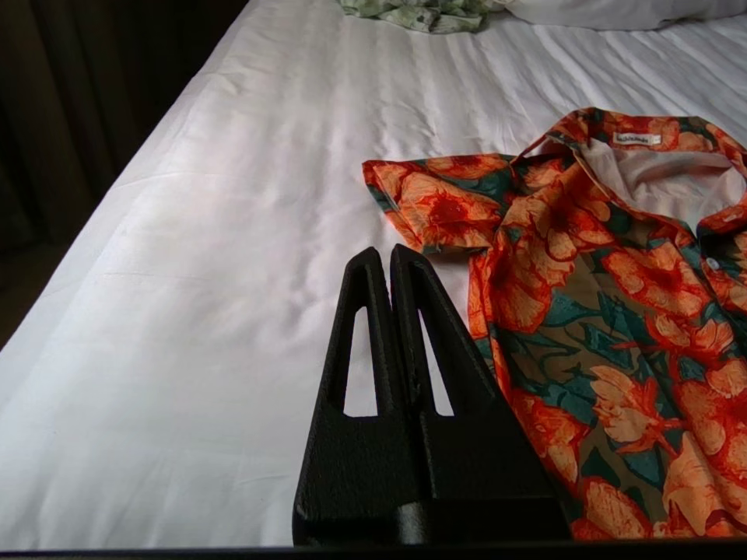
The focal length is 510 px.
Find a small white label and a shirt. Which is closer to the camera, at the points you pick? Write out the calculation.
Small white label: pixel (626, 138), depth: about 65.4 cm
Shirt: pixel (650, 239), depth: about 50.1 cm
Depths: 50.1 < 65.4
Closer to the camera: shirt
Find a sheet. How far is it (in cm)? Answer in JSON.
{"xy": [124, 440], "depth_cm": 27.1}
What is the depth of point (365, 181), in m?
0.548
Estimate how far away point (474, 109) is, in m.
0.741
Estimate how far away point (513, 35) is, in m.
1.024
